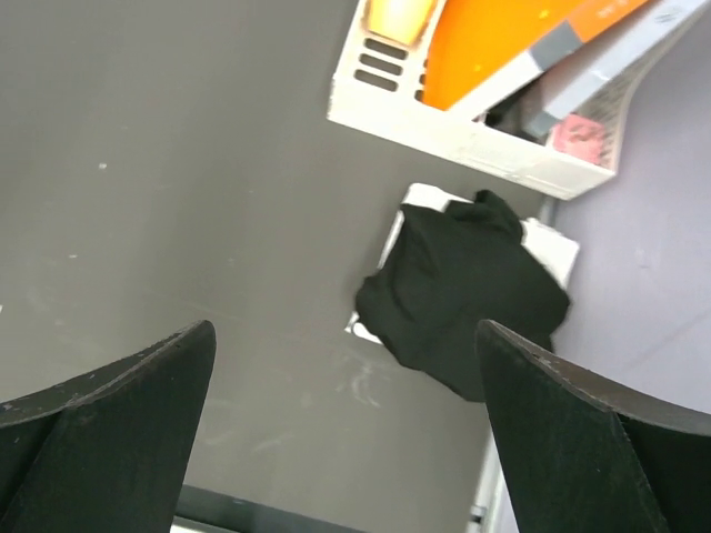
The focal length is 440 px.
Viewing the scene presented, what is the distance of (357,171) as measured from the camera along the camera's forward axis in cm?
52.9

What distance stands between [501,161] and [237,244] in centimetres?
32.4

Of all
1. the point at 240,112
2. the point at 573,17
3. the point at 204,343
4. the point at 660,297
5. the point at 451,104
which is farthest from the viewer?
the point at 240,112

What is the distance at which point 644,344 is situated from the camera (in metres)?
0.397

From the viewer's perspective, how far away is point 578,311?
0.497 m

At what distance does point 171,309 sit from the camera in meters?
0.476

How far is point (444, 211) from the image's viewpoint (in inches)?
19.19

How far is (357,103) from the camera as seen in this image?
0.488m

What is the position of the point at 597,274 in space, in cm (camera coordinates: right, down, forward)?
(27.2, 0.5, 48.6)

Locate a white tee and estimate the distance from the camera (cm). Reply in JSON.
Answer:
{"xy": [556, 250], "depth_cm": 50.9}

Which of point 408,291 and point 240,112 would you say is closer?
point 408,291

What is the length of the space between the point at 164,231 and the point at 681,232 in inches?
20.55

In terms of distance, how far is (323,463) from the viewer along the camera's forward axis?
1.560 feet

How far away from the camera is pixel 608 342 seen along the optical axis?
0.441 meters

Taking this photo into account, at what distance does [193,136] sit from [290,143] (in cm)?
11.3

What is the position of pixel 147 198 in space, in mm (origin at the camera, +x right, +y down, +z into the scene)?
(-236, -82, 490)

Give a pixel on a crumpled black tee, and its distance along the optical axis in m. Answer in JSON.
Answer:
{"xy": [461, 294], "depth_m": 0.431}

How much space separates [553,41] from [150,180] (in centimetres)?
42.8

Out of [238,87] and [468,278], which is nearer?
[468,278]
